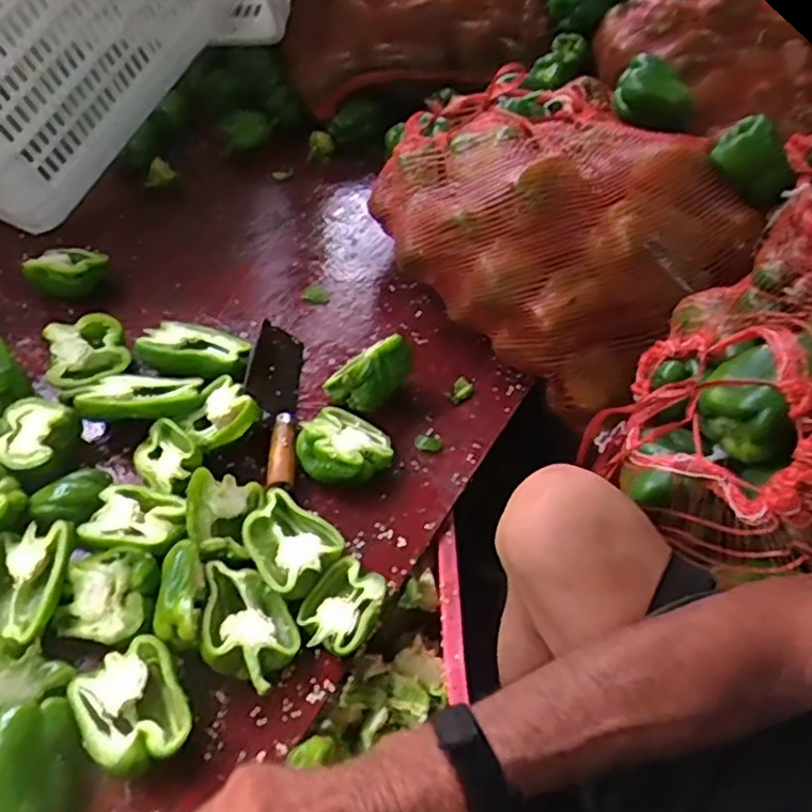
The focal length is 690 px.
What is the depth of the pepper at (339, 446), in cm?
71.8
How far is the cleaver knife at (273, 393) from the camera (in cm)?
76.0
